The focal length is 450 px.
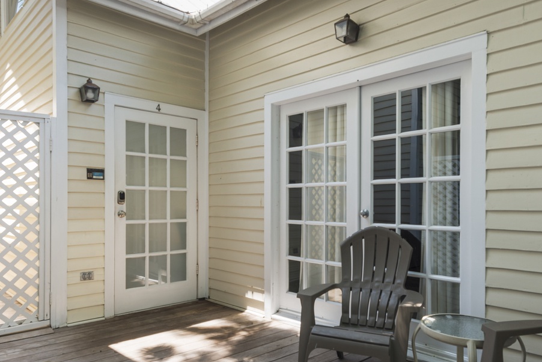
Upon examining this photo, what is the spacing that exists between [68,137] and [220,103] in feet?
4.97

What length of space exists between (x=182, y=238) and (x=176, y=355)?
168 centimetres

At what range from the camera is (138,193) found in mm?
4472

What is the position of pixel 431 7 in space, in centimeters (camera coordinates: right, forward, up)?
(107, 292, 116)

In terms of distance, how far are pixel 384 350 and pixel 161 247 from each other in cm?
282

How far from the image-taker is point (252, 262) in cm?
437

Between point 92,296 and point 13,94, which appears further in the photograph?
point 13,94

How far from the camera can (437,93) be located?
3.01 metres

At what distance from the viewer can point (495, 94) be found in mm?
2603

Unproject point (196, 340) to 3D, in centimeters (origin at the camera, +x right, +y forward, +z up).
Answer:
(-56, 357, -122)

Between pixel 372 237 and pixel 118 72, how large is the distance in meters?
2.85

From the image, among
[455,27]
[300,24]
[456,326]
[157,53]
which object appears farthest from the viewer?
[157,53]

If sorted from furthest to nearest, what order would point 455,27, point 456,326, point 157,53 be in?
point 157,53, point 455,27, point 456,326

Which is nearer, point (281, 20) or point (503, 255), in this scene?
point (503, 255)

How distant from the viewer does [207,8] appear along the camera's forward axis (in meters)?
4.27

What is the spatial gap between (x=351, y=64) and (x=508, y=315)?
79.7 inches

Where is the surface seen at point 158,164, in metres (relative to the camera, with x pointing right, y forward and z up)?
(-1.13, 4.62, 0.17)

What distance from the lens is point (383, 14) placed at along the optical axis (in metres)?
3.21

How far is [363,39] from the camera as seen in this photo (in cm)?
335

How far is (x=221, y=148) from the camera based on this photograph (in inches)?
187

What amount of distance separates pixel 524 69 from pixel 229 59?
9.67ft

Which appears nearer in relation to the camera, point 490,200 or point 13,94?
point 490,200

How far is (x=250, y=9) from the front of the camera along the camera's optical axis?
419 centimetres
